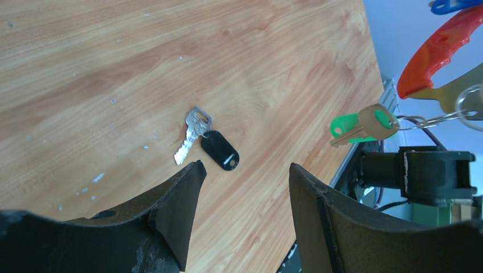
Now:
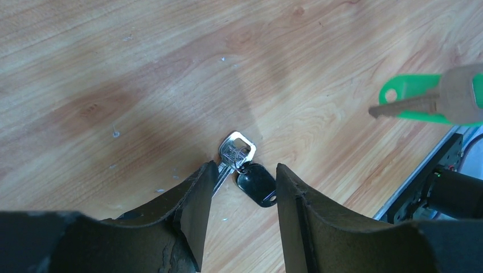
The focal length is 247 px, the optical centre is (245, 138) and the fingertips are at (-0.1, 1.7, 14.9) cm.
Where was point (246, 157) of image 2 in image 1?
[206, 127]
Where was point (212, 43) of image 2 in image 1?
[172, 47]
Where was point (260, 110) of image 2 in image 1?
[211, 94]
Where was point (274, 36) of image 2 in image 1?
[212, 46]
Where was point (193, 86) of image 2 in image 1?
[163, 73]
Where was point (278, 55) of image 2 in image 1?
[217, 58]
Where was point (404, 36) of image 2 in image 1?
[304, 52]
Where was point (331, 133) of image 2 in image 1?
[268, 117]
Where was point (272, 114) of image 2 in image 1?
[220, 98]
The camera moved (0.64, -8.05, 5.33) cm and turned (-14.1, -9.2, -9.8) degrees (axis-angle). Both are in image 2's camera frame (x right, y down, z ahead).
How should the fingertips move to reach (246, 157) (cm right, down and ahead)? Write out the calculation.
Same point in image 1: (206, 127)
Lens distortion: small
Corrected for the turn = (206, 127) rotated by (14.1, 9.2, 9.8) degrees = (253, 61)
Disparity in y = 61 - 157 = -96 px
Pixels from centre = 61 - 138 = -77 px
Depth = (focal length * move down - pixels from centre * move ahead) / disparity = (247 * (-8.05) - (-77) * 5.33) / (-96) = (-1988.35 - (-410.41)) / (-96) = -1577.94 / (-96) = 16.4 cm
Right of the camera = (x - centre x) * depth / focal length = (246 - 245) * 16.4 / 247 = 0.1 cm
Down from the camera = (y - centre y) * depth / focal length = (157 - 138) * 16.4 / 247 = 1.3 cm
Offset = (right, down, depth) - fingertips = (0.1, 1.3, 16.4) - (-0.1, 1.7, 14.9) = (0.2, -0.4, 1.5) cm
If I closed now, would that point be between the fingertips? maybe
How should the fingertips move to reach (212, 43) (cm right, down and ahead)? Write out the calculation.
Same point in image 1: (172, 47)
Lens distortion: small
Corrected for the turn = (172, 47) rotated by (14.1, 9.2, 9.8) degrees = (230, -36)
Disparity in y = -36 - 43 = -79 px
Pixels from centre = -36 - 138 = -174 px
Depth = (focal length * move down - pixels from centre * move ahead) / disparity = (247 * (-8.05) - (-174) * 5.33) / (-79) = (-1988.35 - (-927.42)) / (-79) = -1060.93 / (-79) = 13.4 cm
Right of the camera = (x - centre x) * depth / focal length = (212 - 245) * 13.4 / 247 = -1.8 cm
Down from the camera = (y - centre y) * depth / focal length = (43 - 138) * 13.4 / 247 = -5.2 cm
Offset = (right, down, depth) - fingertips = (-1.8, -5.2, 13.4) - (-0.1, 1.7, 14.9) = (-1.7, -6.9, -1.5) cm
If I closed now, would that point be between the fingertips? no
